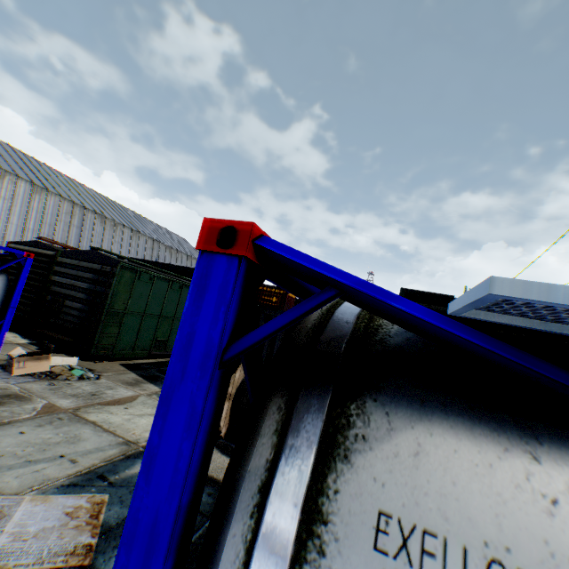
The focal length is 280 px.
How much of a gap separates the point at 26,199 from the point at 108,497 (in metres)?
38.2

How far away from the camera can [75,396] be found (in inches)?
259

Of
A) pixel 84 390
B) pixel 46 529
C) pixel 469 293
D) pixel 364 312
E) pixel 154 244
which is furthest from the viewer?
pixel 154 244

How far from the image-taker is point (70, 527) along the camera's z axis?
3.13m

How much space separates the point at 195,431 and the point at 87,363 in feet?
34.9

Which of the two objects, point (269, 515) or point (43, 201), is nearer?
point (269, 515)

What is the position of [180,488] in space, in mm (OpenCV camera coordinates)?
(-344, 672, 938)

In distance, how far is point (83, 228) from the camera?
117ft

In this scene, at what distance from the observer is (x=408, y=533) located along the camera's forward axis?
823 millimetres

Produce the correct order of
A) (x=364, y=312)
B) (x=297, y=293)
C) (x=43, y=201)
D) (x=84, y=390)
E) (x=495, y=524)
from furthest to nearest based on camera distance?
1. (x=43, y=201)
2. (x=84, y=390)
3. (x=297, y=293)
4. (x=364, y=312)
5. (x=495, y=524)

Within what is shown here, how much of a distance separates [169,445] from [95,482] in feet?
14.0

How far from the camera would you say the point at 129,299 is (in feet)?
34.0

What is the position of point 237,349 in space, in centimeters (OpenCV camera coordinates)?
(-17, 23, 101)

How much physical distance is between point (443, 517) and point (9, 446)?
5984 millimetres

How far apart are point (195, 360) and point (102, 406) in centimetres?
696

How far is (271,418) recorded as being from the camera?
3.55 feet

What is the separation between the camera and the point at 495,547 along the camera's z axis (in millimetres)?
772

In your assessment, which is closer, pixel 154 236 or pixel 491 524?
pixel 491 524

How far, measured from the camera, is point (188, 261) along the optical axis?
5522 centimetres

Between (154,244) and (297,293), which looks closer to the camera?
(297,293)

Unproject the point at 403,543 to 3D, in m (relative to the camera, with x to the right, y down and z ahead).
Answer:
(0.34, 0.74, 0.81)

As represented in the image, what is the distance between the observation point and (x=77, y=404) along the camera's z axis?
6156mm
